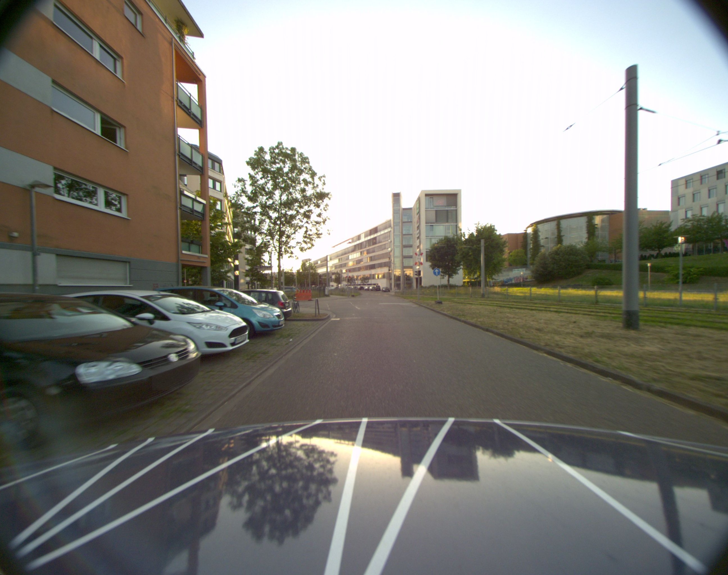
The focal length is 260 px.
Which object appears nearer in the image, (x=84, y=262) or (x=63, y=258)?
(x=63, y=258)

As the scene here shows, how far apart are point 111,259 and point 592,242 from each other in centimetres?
9512

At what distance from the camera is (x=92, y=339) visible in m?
3.41

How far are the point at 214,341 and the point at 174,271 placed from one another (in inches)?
422

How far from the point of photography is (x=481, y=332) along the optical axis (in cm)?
901

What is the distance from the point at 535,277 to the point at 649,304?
2472 inches

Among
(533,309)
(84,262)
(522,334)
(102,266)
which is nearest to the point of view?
(522,334)

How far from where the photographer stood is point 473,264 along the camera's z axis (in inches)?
1355

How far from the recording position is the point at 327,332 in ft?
32.1

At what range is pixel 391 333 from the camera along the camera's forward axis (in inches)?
357

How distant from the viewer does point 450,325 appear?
10956 mm

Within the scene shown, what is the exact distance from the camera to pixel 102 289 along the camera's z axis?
31.4ft

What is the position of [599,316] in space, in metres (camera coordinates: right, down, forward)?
(10.07, 1.14, 10.98)

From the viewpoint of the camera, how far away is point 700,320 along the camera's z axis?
9.21 meters

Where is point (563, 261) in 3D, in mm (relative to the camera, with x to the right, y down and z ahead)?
(50116, -7226, 64608)

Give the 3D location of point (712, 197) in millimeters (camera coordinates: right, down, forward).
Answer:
(78868, -21027, 58118)

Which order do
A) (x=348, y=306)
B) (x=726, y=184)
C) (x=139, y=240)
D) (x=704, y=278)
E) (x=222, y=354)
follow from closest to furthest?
(x=222, y=354)
(x=139, y=240)
(x=348, y=306)
(x=704, y=278)
(x=726, y=184)

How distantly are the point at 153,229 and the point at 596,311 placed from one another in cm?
2183

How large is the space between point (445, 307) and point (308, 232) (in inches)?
407

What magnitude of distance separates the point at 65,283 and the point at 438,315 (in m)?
15.4

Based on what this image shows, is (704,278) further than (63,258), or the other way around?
(704,278)

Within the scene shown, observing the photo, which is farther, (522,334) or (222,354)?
(522,334)

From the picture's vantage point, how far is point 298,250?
14.2 metres
